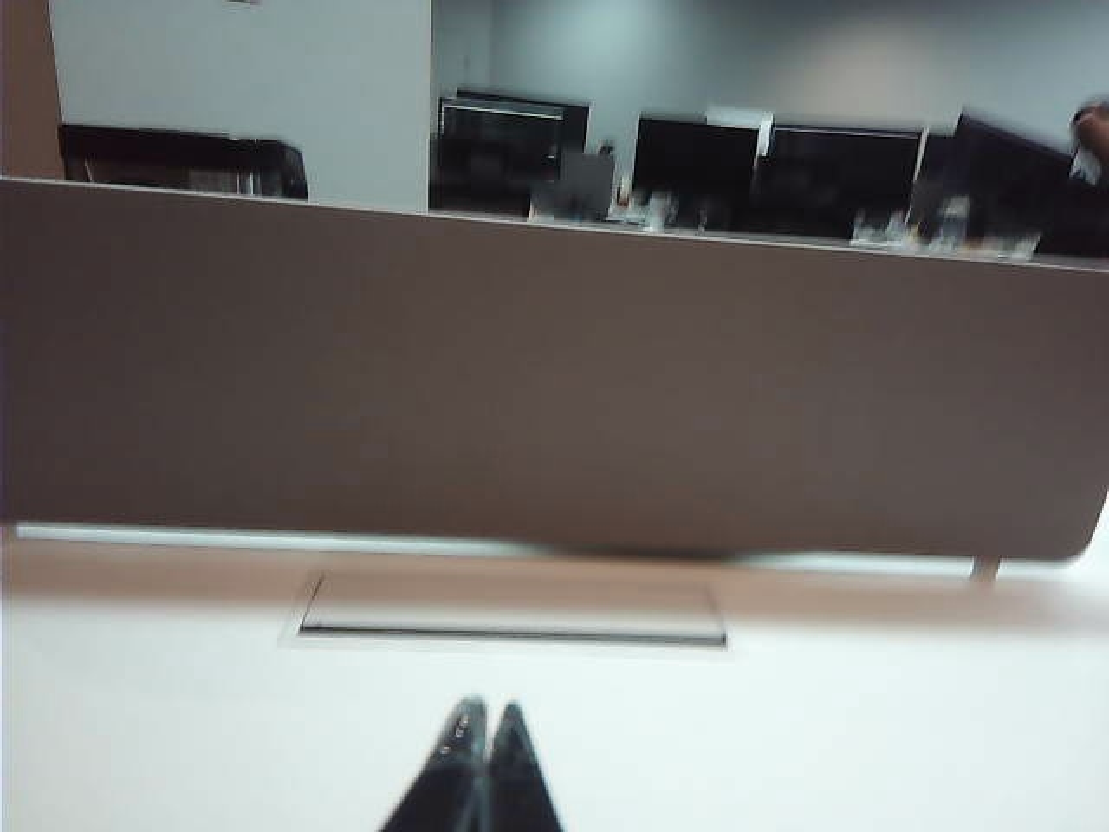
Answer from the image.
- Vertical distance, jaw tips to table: 14 inches
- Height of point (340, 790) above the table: 0 inches
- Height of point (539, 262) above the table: 12 inches
